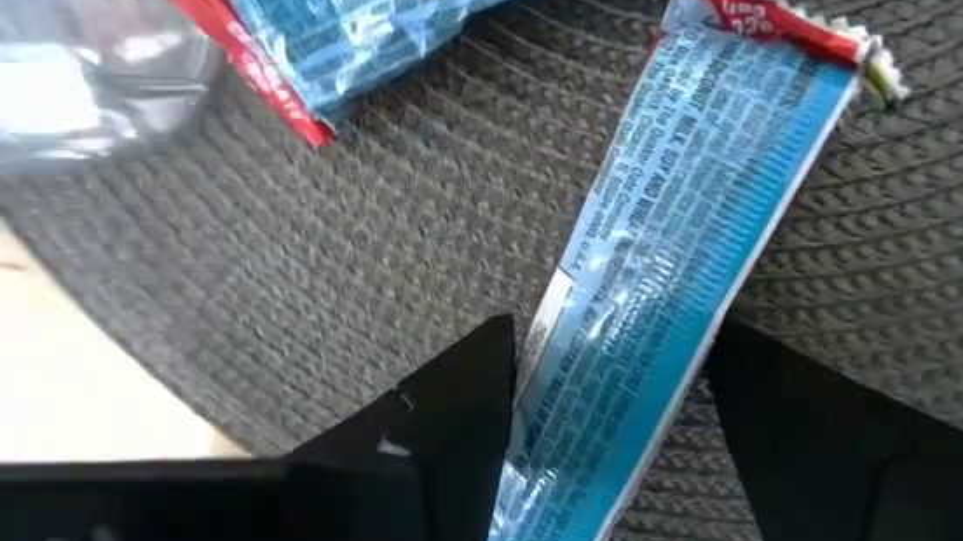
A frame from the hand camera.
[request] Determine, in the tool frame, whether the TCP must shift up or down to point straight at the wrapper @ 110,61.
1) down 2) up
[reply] 2) up
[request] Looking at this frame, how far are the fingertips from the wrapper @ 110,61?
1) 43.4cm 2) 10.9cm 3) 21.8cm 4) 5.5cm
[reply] 2) 10.9cm
